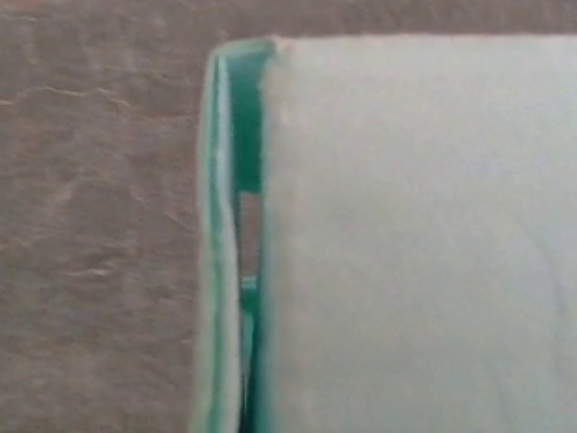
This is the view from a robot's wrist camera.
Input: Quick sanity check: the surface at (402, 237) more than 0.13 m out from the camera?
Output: No
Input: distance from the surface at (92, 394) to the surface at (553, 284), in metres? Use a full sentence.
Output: The straight-line distance between the surface at (92, 394) and the surface at (553, 284) is 0.117 m.
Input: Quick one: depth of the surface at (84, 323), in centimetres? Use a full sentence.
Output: The z-distance from the camera to the surface at (84, 323) is 15.9 cm.
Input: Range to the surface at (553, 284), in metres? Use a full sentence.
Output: The estimated depth of the surface at (553, 284) from the camera is 0.061 m.
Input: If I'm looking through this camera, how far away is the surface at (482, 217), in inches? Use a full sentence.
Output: The surface at (482, 217) lies at roughly 2.4 in from the camera.
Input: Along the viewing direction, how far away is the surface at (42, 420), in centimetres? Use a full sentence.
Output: The surface at (42, 420) lies at roughly 14.8 cm from the camera.
